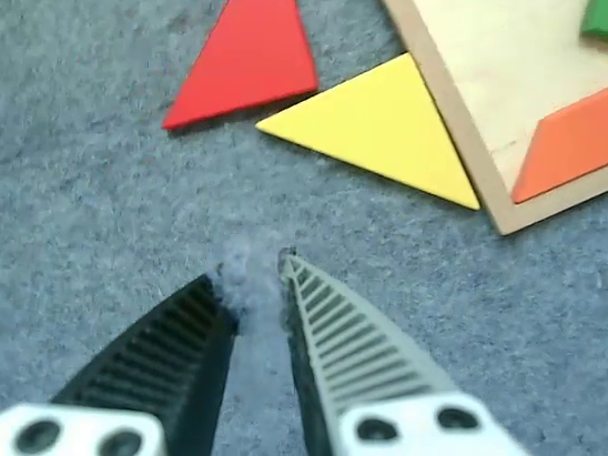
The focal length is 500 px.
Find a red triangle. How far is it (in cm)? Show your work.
Position in the image: (250, 40)
Opposite edges: (215, 24), (316, 76)
Size in pixels = √((316 - 215)² + (76 - 24)²) = 114 px
Physical size ≈ 4.5 cm
Depth = focal length · physical size / size in pixels = 500 · 4.5 / 114 = 19.7 cm
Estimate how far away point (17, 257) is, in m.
0.237
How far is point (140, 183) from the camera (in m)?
0.222
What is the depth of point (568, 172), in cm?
19.1
